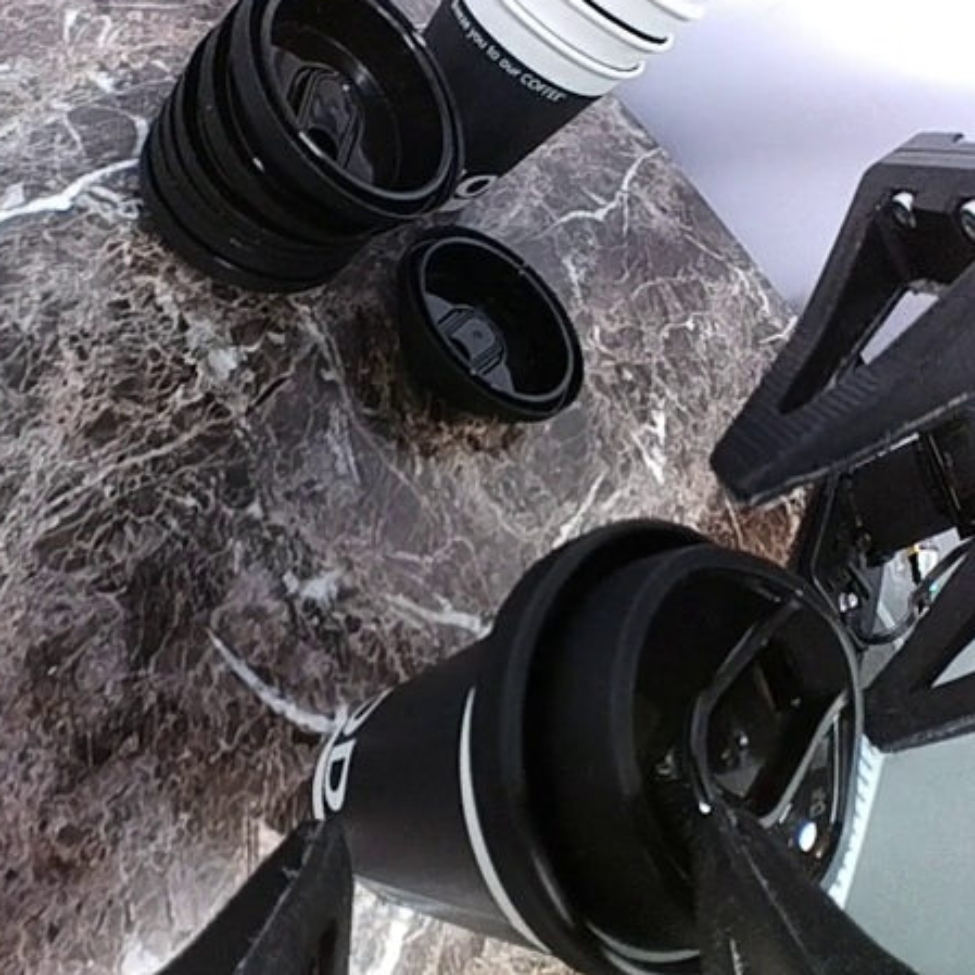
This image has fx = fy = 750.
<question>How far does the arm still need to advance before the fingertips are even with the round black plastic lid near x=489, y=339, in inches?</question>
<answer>9.2</answer>
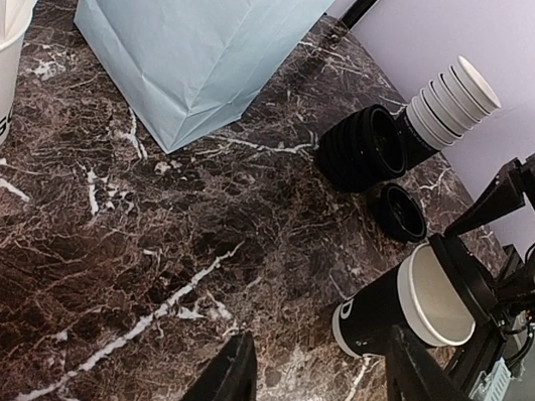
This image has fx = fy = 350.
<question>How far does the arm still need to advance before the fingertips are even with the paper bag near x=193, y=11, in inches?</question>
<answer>7.2</answer>
